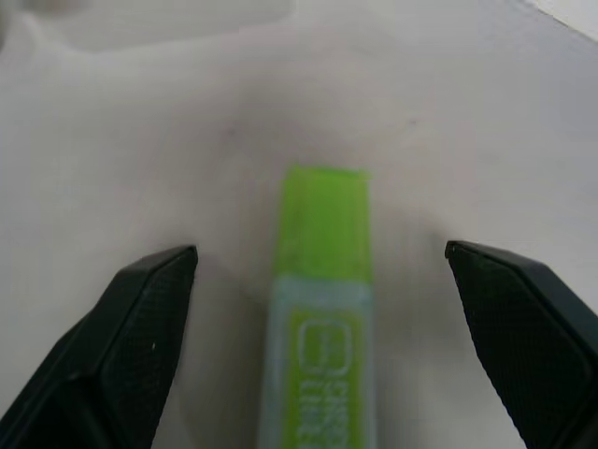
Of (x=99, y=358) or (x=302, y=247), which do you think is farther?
(x=302, y=247)

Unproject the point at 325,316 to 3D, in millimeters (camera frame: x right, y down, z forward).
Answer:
(7, 20, 80)

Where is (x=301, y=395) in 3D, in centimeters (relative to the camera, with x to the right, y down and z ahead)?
(0.2, 3.4, 7.2)

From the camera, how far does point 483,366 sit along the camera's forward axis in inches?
3.27

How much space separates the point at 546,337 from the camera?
0.063 m

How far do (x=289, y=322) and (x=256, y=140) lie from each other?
0.243 feet

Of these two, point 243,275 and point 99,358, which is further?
point 243,275

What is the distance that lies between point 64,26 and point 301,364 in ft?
0.540

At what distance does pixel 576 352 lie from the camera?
2.25 inches

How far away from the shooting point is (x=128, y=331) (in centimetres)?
6.1

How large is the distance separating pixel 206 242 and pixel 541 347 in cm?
8.5

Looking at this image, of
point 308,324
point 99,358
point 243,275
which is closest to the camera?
point 99,358

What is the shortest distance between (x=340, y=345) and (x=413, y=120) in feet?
0.345

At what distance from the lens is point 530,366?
66mm

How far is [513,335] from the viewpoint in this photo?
0.071 metres

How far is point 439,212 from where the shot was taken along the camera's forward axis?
12.4 centimetres

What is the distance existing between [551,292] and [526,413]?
23mm

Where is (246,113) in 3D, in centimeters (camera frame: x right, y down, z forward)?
(-1.8, -4.1, 13.8)

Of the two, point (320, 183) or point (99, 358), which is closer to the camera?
point (99, 358)

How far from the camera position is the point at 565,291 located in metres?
0.067

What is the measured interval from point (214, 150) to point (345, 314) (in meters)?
0.076

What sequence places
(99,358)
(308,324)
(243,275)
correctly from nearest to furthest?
(99,358)
(308,324)
(243,275)

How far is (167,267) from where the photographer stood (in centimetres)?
7.8
